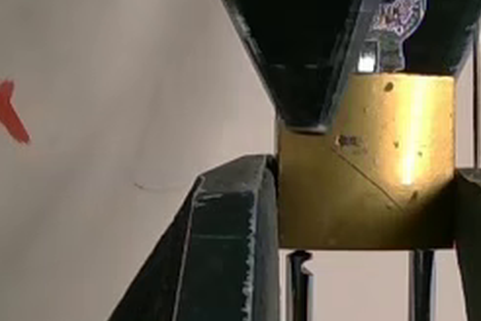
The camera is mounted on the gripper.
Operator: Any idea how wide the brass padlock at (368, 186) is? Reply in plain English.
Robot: The width across the brass padlock at (368, 186) works out to 1.0 in.
